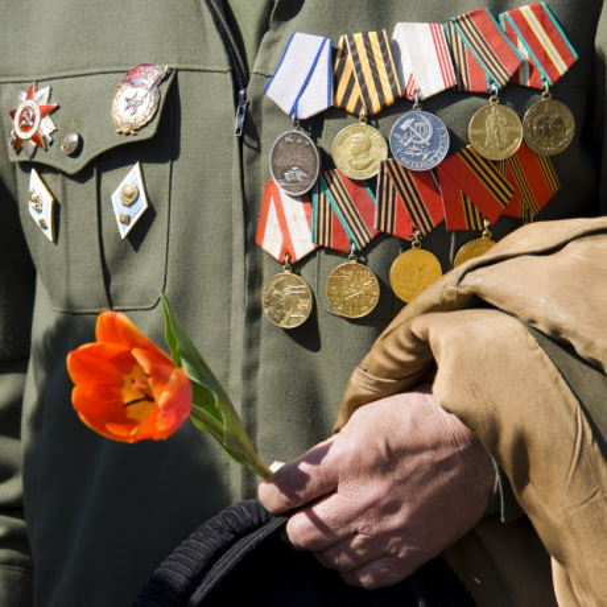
Please tell me the depth of the medal seen at (300, 104) as seen from the camera. Tell me briefly. Answer: About 54.6 cm from the camera.
distance from camera to the gold medal seen at (287, 298)? Tell me briefly. Answer: About 55.3 cm.
Determine whether the surface at (606, 450) is positioned farther from the camera than the orange and black striped ribbon seen at (366, 74). (Y/N) Answer: N
Quick one: depth of the diamond-shaped badge seen at (129, 201)? Answer in a sentence. Answer: I'd estimate 57.9 cm.
